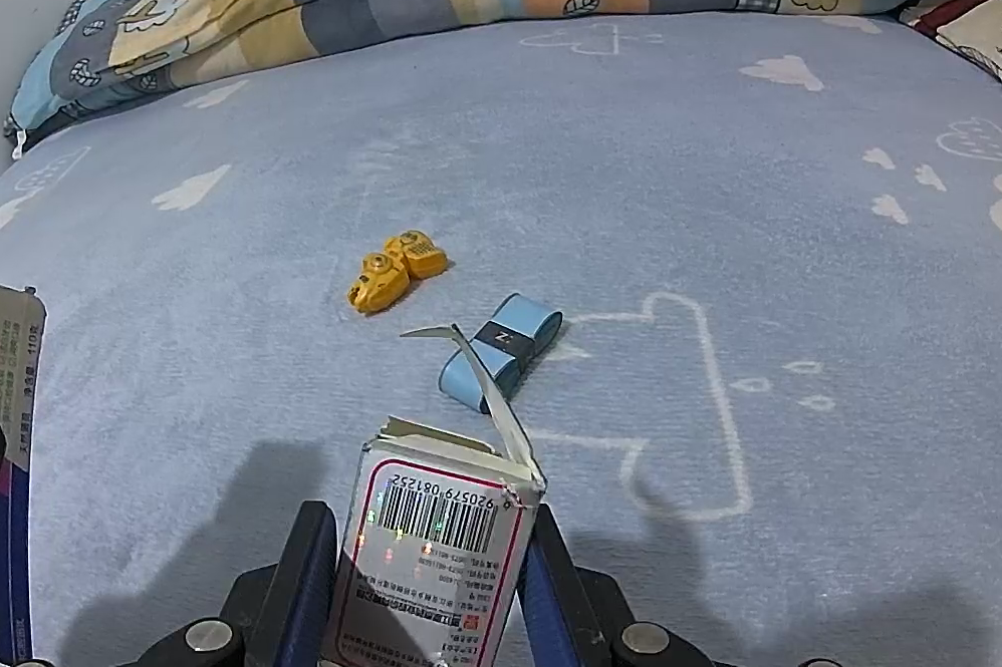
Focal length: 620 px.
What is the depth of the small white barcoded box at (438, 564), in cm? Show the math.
True size: about 3.2 cm
Edges: (343, 536), (516, 587)
Size in pixels = sqrt((516 - 343)^2 + (587 - 536)^2) = 180 px
Depth = focal length * true size / size in pixels = 620 * 3.2 / 180 = 11.0 cm
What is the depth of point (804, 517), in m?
0.190
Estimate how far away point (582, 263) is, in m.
0.323
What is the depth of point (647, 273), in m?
0.306
